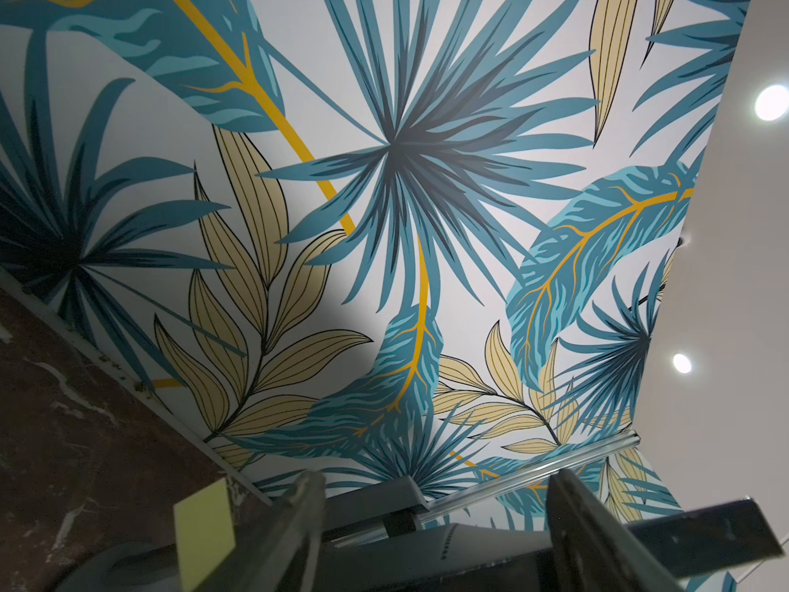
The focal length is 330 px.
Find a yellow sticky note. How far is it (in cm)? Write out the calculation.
Location: (200, 514)
Opposite edges: (176, 538), (234, 532)
Size in the image = sqrt((234 - 176)^2 + (538 - 532)^2) = 58 px
Actual size: about 2.1 cm
Depth = focal length * actual size / size in the image = 330 * 2.1 / 58 = 11.9 cm
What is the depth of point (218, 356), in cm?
52.4
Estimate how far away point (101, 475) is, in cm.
41.2
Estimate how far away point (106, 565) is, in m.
0.376
